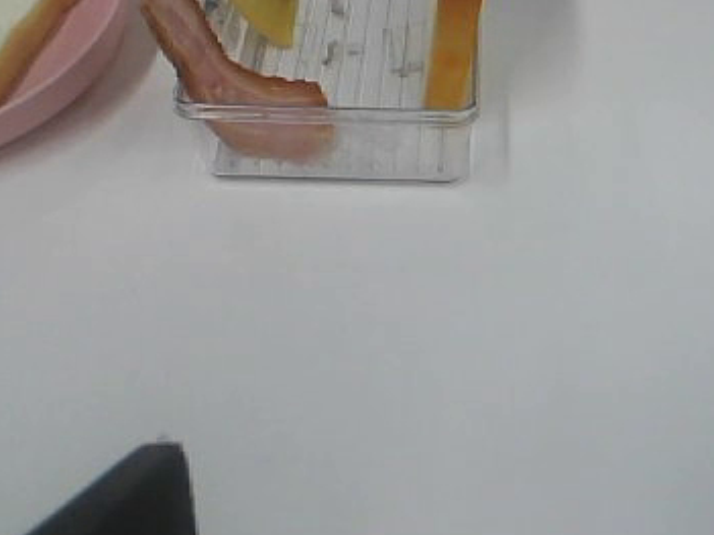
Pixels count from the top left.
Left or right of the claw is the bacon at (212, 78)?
Pretty sure it's left.

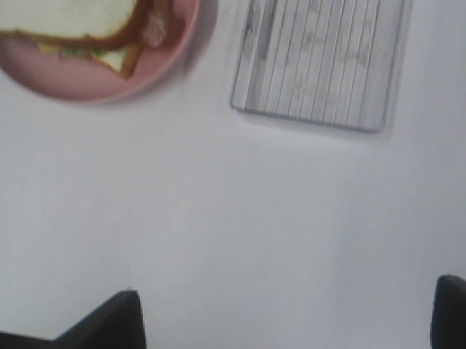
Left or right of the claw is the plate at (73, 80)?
Pretty sure it's left.

